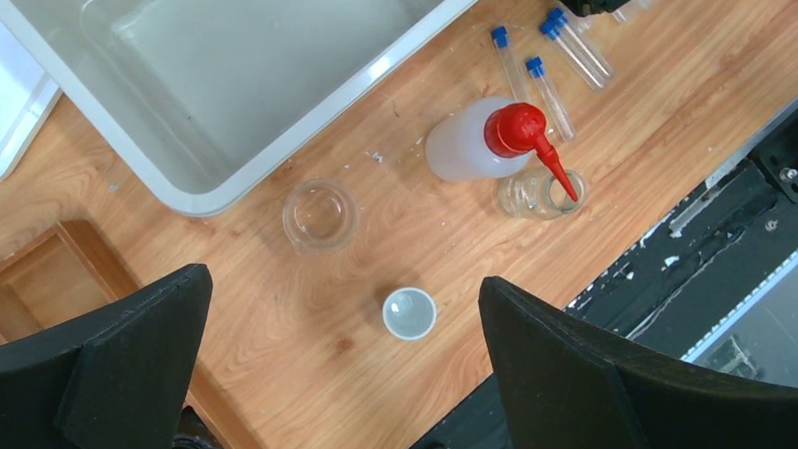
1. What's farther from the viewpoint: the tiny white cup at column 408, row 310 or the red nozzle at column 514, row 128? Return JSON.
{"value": "tiny white cup"}
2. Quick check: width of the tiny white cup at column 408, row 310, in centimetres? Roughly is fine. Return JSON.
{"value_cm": 5}
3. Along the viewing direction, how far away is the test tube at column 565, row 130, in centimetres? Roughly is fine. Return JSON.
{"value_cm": 44}
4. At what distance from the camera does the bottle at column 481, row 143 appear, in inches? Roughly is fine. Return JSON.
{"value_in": 13}
